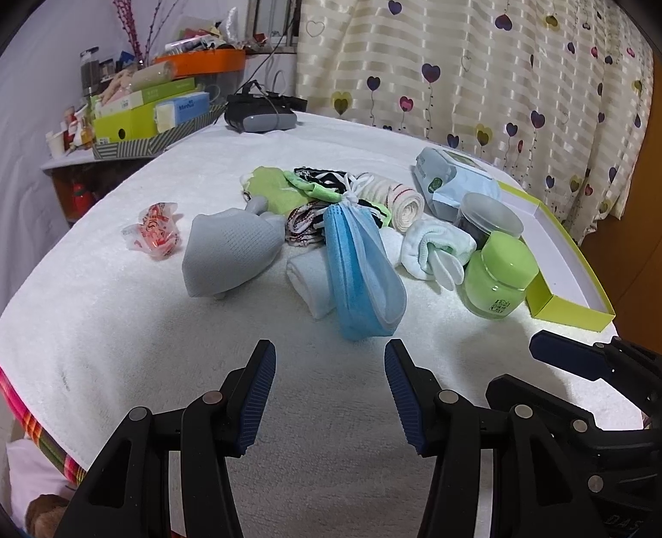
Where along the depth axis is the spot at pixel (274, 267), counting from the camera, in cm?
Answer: 20.6 cm
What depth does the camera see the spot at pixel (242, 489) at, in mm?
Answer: 92 mm
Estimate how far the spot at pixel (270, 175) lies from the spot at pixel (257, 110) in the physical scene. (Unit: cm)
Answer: 29.0 cm
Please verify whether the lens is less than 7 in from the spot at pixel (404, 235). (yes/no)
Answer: No
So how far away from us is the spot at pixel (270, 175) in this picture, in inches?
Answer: 9.9 in
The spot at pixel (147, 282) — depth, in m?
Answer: 0.175 m
